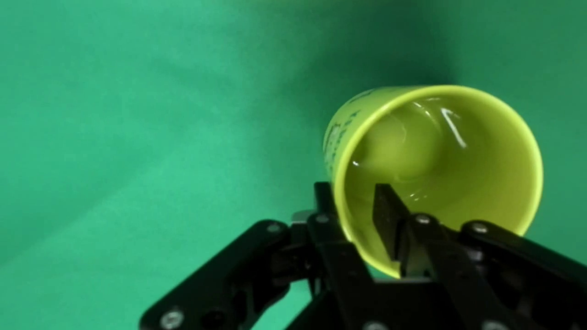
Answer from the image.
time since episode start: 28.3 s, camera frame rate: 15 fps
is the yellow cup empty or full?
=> it looks empty
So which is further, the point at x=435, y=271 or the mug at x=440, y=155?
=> The mug at x=440, y=155.
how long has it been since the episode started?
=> it's been 28.3 s since the episode started.
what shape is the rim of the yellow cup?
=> the rim is round.
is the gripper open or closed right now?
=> at least partly open
